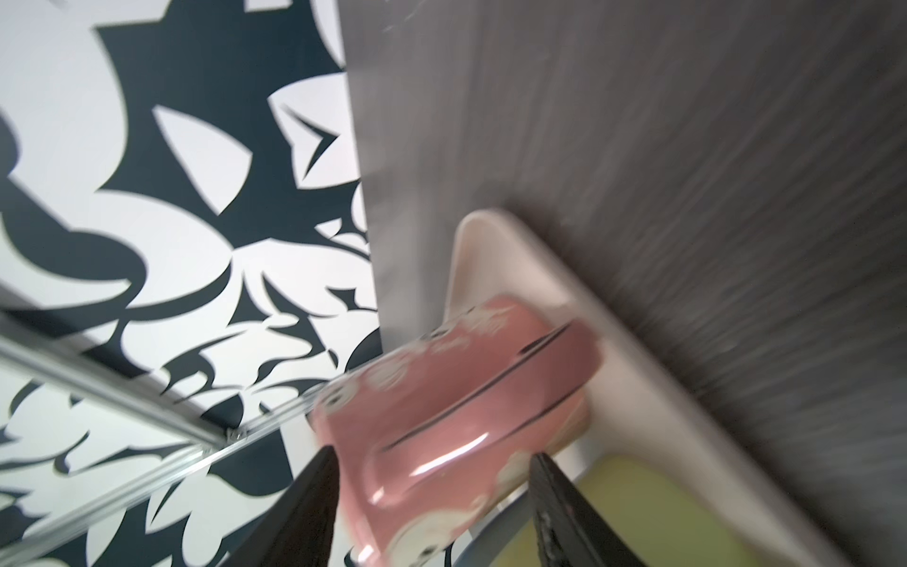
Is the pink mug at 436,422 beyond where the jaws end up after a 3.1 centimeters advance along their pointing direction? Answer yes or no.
no

